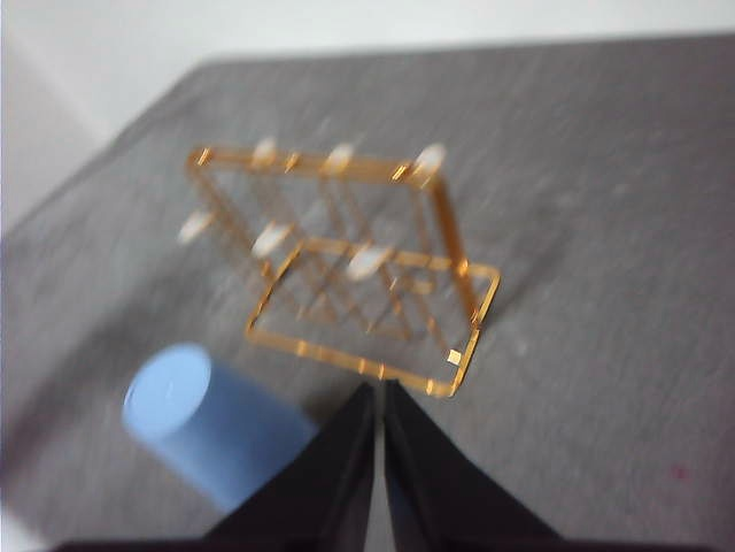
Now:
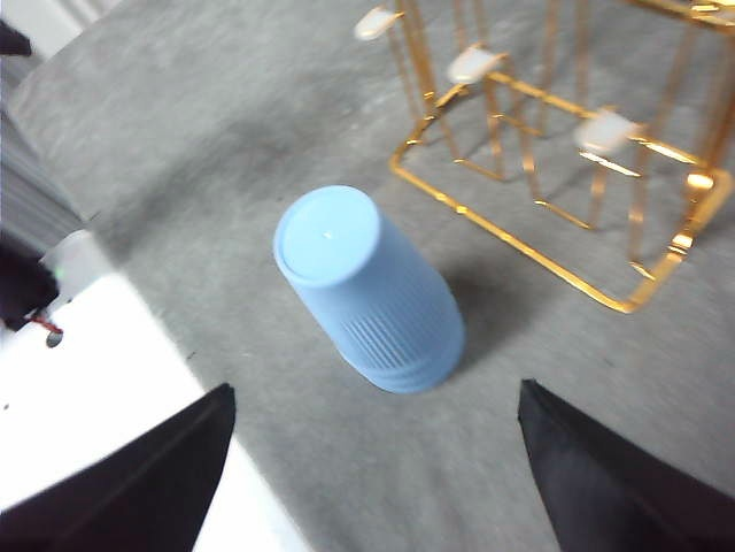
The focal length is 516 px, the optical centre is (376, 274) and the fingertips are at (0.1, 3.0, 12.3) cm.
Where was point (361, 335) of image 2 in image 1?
[226, 474]
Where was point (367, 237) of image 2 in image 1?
[203, 381]
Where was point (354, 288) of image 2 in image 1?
[200, 426]
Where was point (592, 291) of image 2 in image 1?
[423, 385]
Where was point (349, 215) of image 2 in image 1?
[187, 367]
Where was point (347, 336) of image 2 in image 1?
[214, 480]
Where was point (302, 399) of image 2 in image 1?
out of view
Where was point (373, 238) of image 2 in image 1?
[208, 379]
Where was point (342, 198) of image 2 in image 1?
[180, 356]
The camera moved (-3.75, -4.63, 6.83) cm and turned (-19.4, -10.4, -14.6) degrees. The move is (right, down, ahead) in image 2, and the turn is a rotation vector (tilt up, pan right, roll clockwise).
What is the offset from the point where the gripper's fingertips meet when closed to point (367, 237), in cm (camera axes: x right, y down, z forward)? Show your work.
In image 1: (203, 381)
Lens distortion: small
Without the rotation = (203, 381) rotated by (19.4, 10.4, 14.6) degrees = (304, 171)
Shift in y = 171 - 237 = -66 px
Pixels from centre = 171 - 274 = -103 px
Depth = (focal length × move down - pixels from centre × move ahead) / shift = (516 × (-4.63) - (-103) × 6.83) / (-66) = (-2389.08 - (-703.49)) / (-66) = -1685.59 / (-66) = 25.5 cm
Right of the camera = (x - centre x) × depth / focal length = (367 - 376) × 25.5 / 516 = -0.4 cm
Down from the camera = (y - centre y) × depth / focal length = (237 - 274) × 25.5 / 516 = -1.8 cm
Offset = (right, down, depth) - fingertips = (-0.4, -1.8, 25.5) - (0.1, 3.0, 12.3) = (-0.5, -4.8, 13.2) cm
Between the fingers? no
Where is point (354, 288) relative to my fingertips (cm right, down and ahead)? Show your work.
In image 1: (200, 426)
Lens distortion: small
Without the rotation = (200, 426) rotated by (19.4, 10.4, 14.6) degrees = (294, 212)
Shift in y = 212 - 288 = -76 px
Pixels from centre = 212 - 274 = -62 px
Depth = (focal length × move down - pixels from centre × move ahead) / shift = (516 × (-4.63) - (-62) × 6.83) / (-76) = (-2389.08 - (-423.46)) / (-76) = -1965.62 / (-76) = 25.9 cm
Right of the camera = (x - centre x) × depth / focal length = (354 - 376) × 25.9 / 516 = -1.1 cm
Down from the camera = (y - centre y) × depth / focal length = (288 - 274) × 25.9 / 516 = 0.7 cm
Offset = (right, down, depth) - fingertips = (-1.1, 0.7, 25.9) - (0.1, 3.0, 12.3) = (-1.2, -2.3, 13.6) cm
Between the fingers? no
